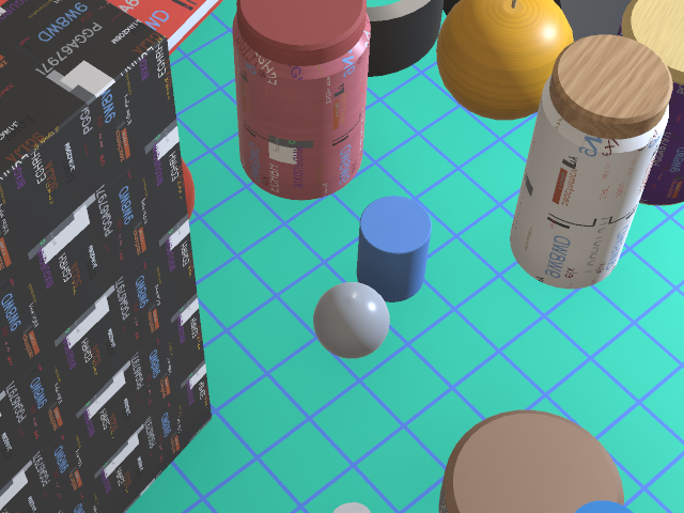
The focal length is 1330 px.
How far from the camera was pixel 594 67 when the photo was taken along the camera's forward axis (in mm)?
626

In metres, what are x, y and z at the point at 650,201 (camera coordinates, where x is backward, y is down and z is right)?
(-0.754, -0.031, 0.175)

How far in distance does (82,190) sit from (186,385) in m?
0.191

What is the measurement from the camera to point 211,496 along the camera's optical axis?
65.3 centimetres

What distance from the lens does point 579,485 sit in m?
0.624

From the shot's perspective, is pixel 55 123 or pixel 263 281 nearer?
pixel 55 123

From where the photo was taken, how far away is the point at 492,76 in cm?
74.2

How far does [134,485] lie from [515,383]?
204 mm

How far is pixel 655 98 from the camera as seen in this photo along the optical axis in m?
0.616

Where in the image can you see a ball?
[351,320]

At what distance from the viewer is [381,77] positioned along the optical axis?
811 mm

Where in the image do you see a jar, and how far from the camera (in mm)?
[589,159], 630 mm

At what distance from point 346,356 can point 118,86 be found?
279mm

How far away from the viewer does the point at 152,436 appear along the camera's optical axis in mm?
623

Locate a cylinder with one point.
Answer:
(393, 247)

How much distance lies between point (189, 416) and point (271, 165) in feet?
0.511

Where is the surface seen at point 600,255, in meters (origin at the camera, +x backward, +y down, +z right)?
(-0.698, 0.000, 0.136)

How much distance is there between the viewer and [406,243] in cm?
68.4

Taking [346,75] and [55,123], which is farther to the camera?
[346,75]

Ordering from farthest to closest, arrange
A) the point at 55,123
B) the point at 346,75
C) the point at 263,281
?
the point at 263,281 → the point at 346,75 → the point at 55,123
